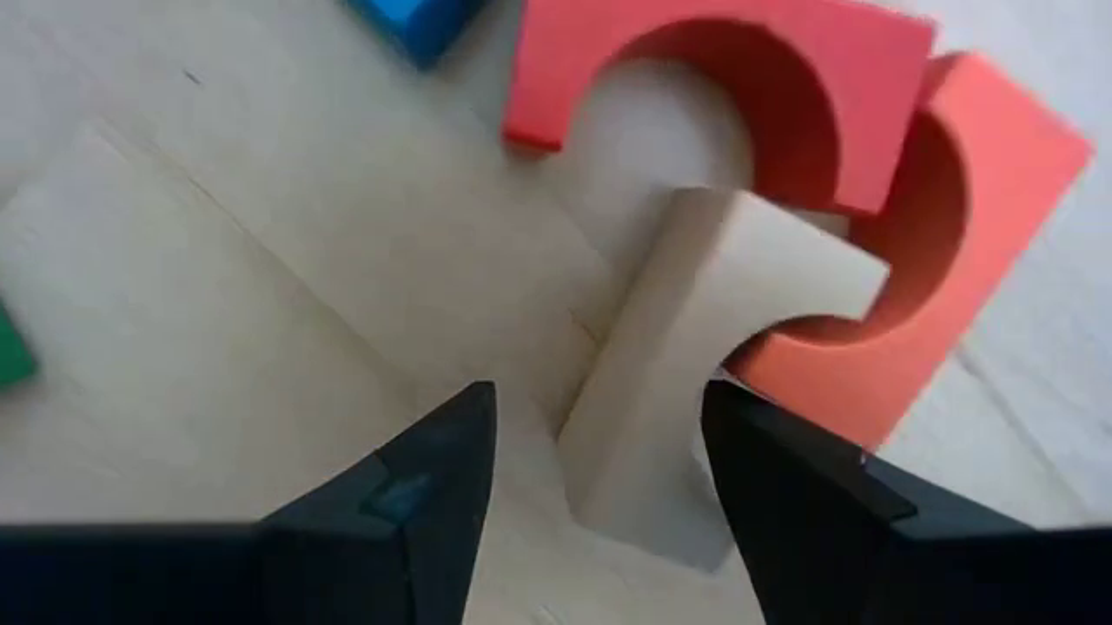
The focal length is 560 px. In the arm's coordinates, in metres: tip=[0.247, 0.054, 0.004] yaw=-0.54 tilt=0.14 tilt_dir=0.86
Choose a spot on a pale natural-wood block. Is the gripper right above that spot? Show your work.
Pale natural-wood block: at (697, 348)
Going straight down, the gripper lands at: (608, 406)
Gap right in the picture ≈ 0.013 m
Gap up in the picture ≈ 0.016 m
Picture right, in the arm's axes = (cos(yaw), sin(yaw)) = (cos(-0.54), sin(-0.54)) = (0.858, -0.514)
Picture up, in the arm's axes = (-sin(yaw), cos(yaw)) = (0.514, 0.858)
Move = gap right · picture right + gap up · picture up = 0.013 · (0.858, -0.514) + 0.016 · (0.514, 0.858) = (0.019, 0.007) m
Target = tip + move = (0.247, 0.054) + (0.019, 0.007) = (0.266, 0.061) m
Length of the move = √(0.019² + 0.007²) = 0.02025 m
Lined up (within 0.02 m)? 0.02025 ≥ 0.02, so no
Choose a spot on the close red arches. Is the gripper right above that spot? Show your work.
Close red arches: at (834, 157)
Going straight down, the gripper lands at: (608, 406)
Gap right in the picture ≈ 0.033 m
Gap up in the picture ≈ 0.046 m
Picture right, in the arm's axes = (cos(yaw), sin(yaw)) = (cos(-0.54), sin(-0.54)) = (0.858, -0.514)
Picture up, in the arm's axes = (-sin(yaw), cos(yaw)) = (0.514, 0.858)
Move = gap right · picture right + gap up · picture up = 0.033 · (0.858, -0.514) + 0.046 · (0.514, 0.858) = (0.052, 0.023) m
Target = tip + move = (0.247, 0.054) + (0.052, 0.023) = (0.299, 0.077) m
Length of the move = √(0.052² + 0.023²) = 0.057 m
Lined up (within 0.02 m)? 0.057 ≥ 0.02, so no
